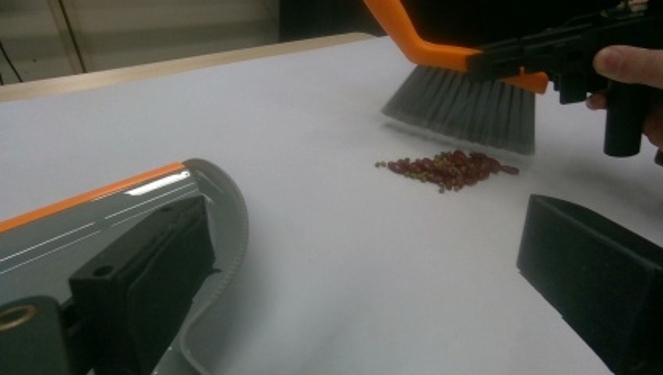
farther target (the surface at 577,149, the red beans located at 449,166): the surface at 577,149
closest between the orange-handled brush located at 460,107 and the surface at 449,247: the surface at 449,247
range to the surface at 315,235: 22 cm
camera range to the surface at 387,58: 53 cm
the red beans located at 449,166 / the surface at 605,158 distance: 19 cm
